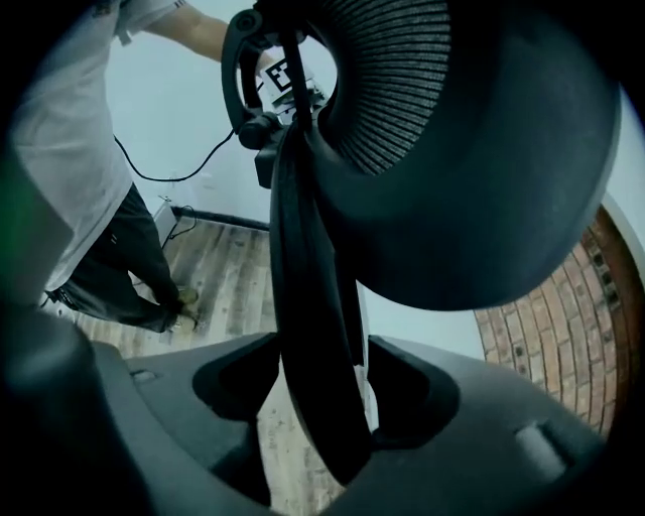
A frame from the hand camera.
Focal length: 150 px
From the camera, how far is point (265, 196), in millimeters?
Roughly 990 mm.

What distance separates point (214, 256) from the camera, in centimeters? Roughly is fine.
Around 99 cm.

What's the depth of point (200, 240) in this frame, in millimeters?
Roughly 997 mm from the viewpoint.

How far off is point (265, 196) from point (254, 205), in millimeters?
Roughly 121 mm.

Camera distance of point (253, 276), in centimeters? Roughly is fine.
About 104 cm.

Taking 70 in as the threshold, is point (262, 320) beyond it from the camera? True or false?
False.

